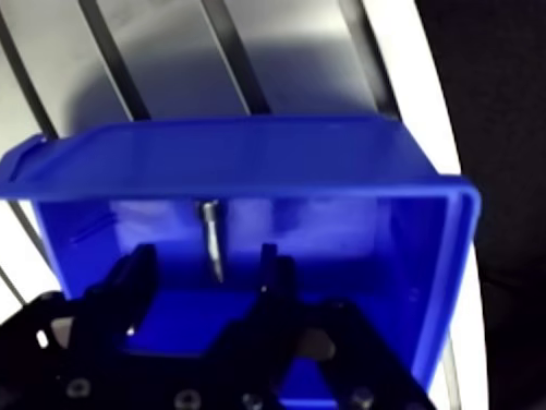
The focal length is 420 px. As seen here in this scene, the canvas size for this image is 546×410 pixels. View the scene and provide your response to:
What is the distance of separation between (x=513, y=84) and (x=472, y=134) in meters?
0.185

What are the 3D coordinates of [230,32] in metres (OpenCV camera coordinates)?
(-0.018, -0.071, 0.161)

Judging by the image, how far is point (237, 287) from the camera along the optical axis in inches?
8.15

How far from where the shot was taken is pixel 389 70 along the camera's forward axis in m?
0.158

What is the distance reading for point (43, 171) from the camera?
13.0 cm

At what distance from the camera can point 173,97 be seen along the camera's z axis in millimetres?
170

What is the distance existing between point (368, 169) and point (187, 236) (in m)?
0.113

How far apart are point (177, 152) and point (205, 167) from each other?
0.068 feet

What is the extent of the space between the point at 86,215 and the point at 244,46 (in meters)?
0.107

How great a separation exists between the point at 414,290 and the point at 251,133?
81mm

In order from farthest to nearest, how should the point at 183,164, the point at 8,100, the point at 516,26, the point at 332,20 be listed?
the point at 516,26, the point at 8,100, the point at 332,20, the point at 183,164

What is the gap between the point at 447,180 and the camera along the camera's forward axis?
0.336 feet

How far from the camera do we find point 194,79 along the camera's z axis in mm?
166

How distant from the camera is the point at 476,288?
204 mm

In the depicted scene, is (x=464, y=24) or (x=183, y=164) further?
(x=464, y=24)

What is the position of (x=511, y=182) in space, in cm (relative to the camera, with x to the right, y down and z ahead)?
(69.0, -6.9, 106.8)

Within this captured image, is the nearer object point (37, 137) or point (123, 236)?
point (37, 137)

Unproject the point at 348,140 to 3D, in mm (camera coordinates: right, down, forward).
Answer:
(25, -22, 138)

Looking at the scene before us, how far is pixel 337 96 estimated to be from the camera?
165mm

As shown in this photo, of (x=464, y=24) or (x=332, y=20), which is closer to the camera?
(x=332, y=20)

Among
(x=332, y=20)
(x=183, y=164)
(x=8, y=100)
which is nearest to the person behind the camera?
(x=183, y=164)

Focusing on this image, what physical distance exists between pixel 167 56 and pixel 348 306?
121 millimetres

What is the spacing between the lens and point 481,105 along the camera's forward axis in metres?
0.979
